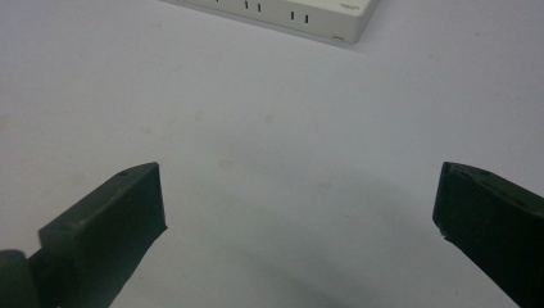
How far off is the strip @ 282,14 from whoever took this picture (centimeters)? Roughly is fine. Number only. 23
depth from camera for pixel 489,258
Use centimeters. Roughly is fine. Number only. 7
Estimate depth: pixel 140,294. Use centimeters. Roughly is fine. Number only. 13
